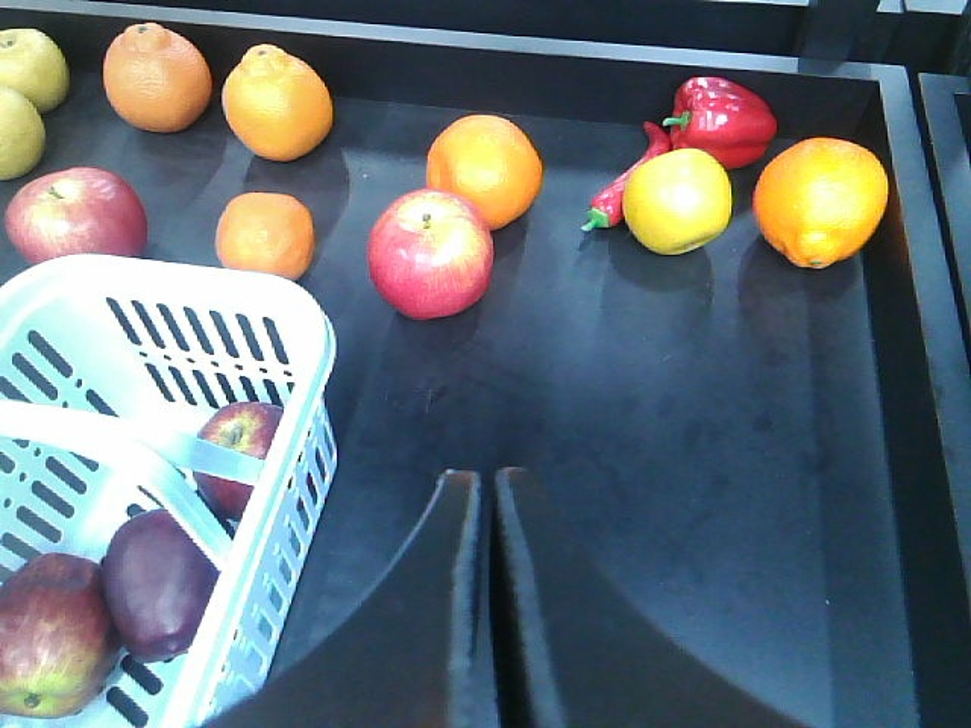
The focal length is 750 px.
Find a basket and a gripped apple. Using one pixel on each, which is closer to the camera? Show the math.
Basket: pixel (126, 349), depth ≈ 48.2 cm
Gripped apple: pixel (430, 243), depth ≈ 53.9 cm
Comparison: 48.2 < 53.9
Closer: basket
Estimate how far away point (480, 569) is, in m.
0.105
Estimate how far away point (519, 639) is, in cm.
7.8
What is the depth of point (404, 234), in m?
0.543
